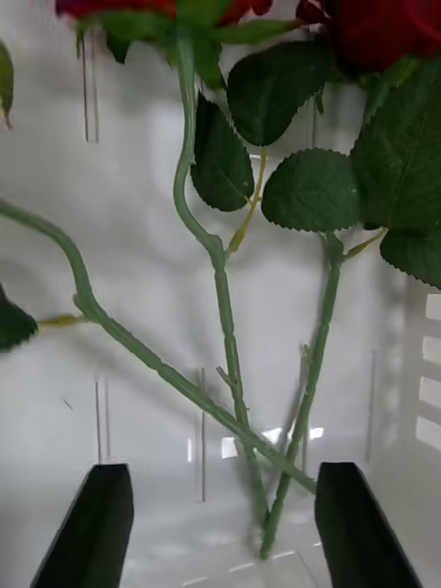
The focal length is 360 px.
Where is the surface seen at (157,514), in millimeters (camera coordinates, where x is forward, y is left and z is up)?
(180, 29, -111)

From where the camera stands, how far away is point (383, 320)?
0.213 meters

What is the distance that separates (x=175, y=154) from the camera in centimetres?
16.3

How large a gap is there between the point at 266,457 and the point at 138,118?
0.582ft

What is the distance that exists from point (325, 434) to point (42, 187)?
192 mm

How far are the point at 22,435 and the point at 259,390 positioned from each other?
0.375 feet

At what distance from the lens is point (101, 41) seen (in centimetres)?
14.8

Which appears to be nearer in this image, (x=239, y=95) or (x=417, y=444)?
(x=239, y=95)

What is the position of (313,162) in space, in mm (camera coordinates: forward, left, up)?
(135, -37, 50)

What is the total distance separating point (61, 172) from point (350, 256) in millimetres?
150

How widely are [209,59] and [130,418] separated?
163mm

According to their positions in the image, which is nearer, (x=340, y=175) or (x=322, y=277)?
(x=340, y=175)

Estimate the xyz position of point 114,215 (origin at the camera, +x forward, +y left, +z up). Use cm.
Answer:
(15.9, 4.5, 3.5)

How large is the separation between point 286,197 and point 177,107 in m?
0.067

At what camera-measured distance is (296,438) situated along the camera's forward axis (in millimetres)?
198

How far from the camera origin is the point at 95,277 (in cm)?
16.0

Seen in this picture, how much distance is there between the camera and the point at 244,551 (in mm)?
192

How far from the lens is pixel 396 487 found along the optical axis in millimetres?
210

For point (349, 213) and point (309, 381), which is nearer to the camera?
point (349, 213)

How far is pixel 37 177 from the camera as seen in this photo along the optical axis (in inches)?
5.83

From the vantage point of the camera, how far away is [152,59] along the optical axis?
0.510ft
